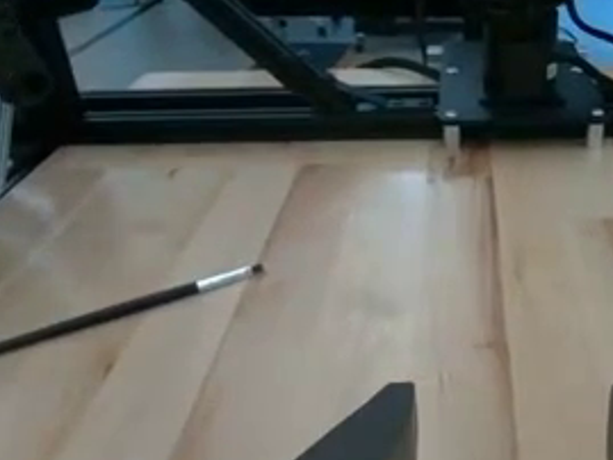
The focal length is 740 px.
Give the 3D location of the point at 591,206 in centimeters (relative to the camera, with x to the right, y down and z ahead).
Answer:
(17.8, -1.6, 44.2)

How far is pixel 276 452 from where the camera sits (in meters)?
0.29

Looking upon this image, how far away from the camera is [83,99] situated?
24.70 inches

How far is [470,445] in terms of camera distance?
28.2 centimetres

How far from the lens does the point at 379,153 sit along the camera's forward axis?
54.5 centimetres

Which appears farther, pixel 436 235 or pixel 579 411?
pixel 436 235

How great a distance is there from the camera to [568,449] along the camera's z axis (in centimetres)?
27.2

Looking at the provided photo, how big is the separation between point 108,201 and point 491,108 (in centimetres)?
27.3

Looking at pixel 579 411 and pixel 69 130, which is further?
pixel 69 130

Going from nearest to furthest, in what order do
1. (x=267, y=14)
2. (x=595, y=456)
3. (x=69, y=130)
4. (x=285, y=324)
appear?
(x=595, y=456), (x=285, y=324), (x=69, y=130), (x=267, y=14)

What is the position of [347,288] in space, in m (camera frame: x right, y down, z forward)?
(0.023, 0.031, 0.394)

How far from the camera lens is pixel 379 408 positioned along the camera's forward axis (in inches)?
3.65

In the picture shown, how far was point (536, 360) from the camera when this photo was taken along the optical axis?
0.32m

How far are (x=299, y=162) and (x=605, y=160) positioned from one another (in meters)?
0.22

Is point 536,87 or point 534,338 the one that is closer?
point 534,338

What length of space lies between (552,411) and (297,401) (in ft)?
0.36

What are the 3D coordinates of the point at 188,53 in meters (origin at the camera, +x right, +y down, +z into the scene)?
(-0.494, -0.770, 3.483)

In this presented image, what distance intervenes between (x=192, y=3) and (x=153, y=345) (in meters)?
0.28

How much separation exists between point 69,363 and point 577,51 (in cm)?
49.0

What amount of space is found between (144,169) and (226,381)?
10.16 inches

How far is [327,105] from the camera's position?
1.863 feet

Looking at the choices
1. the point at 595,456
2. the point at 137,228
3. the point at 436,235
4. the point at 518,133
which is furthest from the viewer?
the point at 518,133

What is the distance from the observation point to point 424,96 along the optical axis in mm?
590
